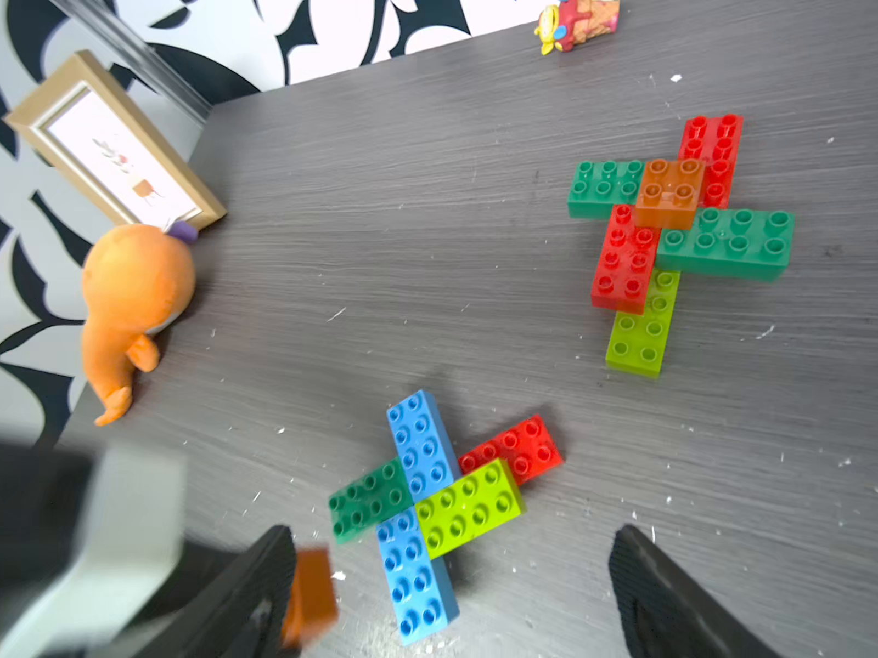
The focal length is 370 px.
If the image were mirrored left-to-right, which side would the lime brick seen at 479,501 be on relative to the orange brick seen at 666,204, left or right?

right

If the arm carries something sideways from the orange brick seen at 666,204 to the lime brick seen at 479,501, which direction does it move across the picture, left or right?

left

Once the picture is rotated 180 degrees, which would have the smaller top-origin y pixel value, the lime brick seen at 479,501 or the orange brick seen at 666,204?

the lime brick

